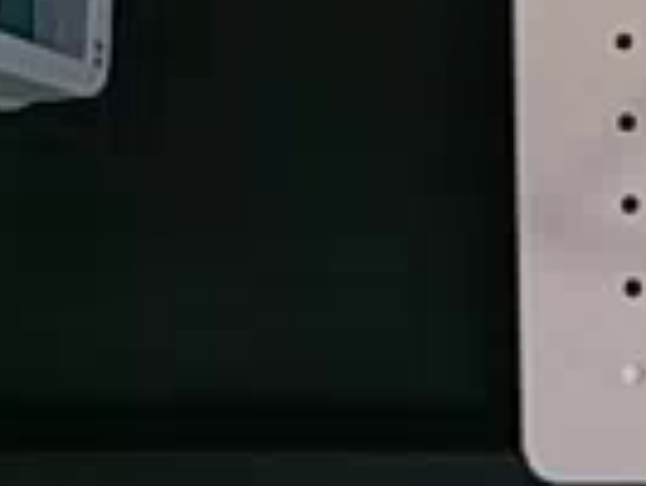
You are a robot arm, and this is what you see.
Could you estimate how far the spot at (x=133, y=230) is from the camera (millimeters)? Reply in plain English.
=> It's about 445 millimeters away.
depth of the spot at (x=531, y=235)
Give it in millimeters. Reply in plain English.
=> Estimated at 365 millimeters.
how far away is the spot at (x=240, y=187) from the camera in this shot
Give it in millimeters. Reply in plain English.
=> Approximately 429 millimeters.
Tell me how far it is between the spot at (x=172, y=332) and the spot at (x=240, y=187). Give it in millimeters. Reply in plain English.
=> roughly 62 millimeters
